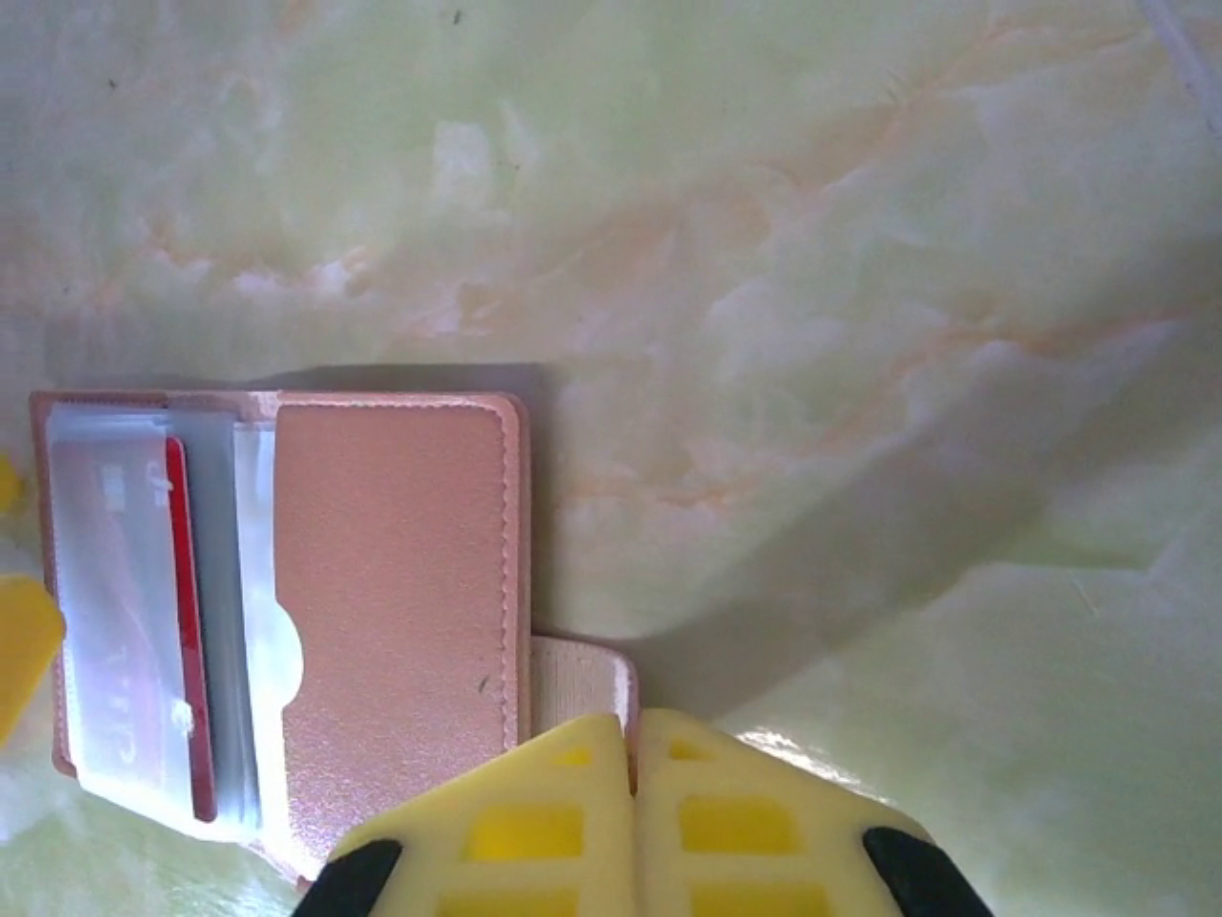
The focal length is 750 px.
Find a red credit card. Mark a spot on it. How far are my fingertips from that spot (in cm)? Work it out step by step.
Where the fingertips would meet: pixel (630, 751), depth ≈ 9.3 cm
Red credit card: pixel (125, 562), depth ≈ 16.9 cm
Forward = object depth - fingertip depth = 16.9 - 9.3 = 7.6 cm
Right of the fingertips ≈ -11.5 cm
Down from the fingertips ≈ -1.3 cm
Straight-line distance = √(forward² + right² + down²) = √(7.6² + (-11.5)² + (-1.3)²) = 13.8 cm
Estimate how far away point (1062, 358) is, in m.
0.089
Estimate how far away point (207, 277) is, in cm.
16.6
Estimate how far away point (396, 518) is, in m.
0.133
